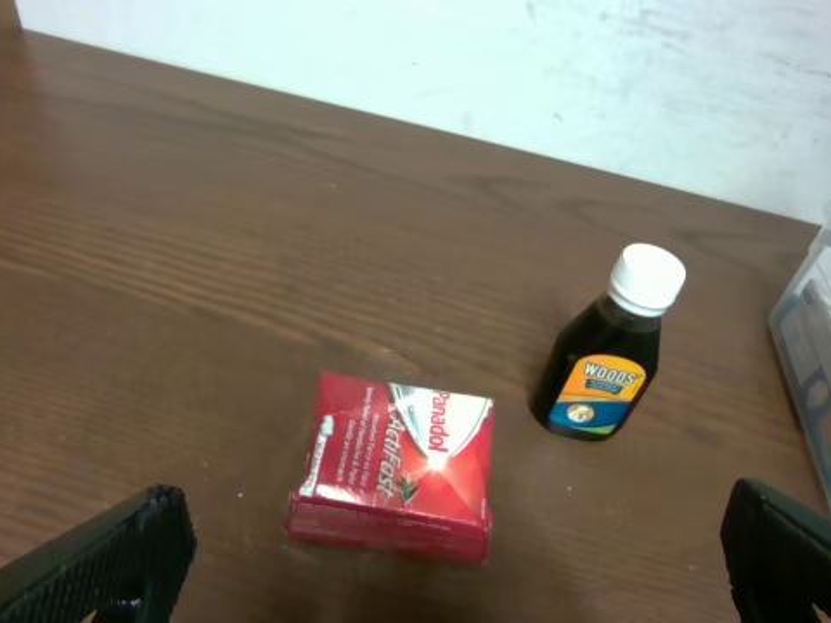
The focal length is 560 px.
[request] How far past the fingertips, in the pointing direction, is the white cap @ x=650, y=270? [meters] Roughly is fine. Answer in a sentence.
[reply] Along the gripper's pointing direction, the white cap @ x=650, y=270 lies ahead of the fingertips by 0.16 meters.
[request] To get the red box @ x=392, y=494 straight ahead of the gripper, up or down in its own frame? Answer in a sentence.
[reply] In the gripper's own frame, pointing straight at the red box @ x=392, y=494 requires the gripper to move down.
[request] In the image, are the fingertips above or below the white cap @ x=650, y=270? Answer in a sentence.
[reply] The fingertips appear below the white cap @ x=650, y=270 in the image.
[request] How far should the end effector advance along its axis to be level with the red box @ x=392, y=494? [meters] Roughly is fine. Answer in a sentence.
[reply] In the pointing direction, the distance still to close between the jaws and the red box @ x=392, y=494 is 0.10 meters.
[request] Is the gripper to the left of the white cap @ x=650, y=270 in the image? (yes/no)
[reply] Yes
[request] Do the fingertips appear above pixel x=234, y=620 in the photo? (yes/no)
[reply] Yes.
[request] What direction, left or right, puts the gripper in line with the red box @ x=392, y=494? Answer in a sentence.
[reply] To center on the red box @ x=392, y=494, the arm must translate left.
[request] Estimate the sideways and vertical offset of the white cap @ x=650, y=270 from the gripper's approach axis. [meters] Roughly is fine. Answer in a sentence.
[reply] The in-plane displacement from the gripper axis to the white cap @ x=650, y=270 amounts to 0.09 meters right and 0.02 meters down.
